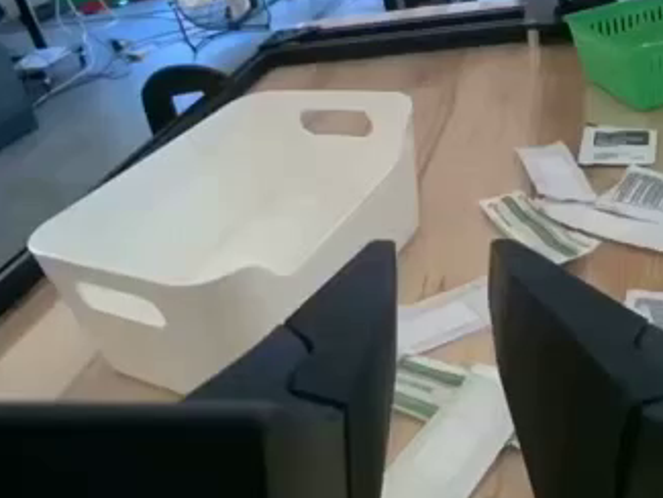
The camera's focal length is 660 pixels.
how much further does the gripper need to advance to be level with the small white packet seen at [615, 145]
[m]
0.351 meters

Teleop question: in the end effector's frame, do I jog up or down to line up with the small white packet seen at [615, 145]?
down

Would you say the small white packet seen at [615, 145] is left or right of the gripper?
right

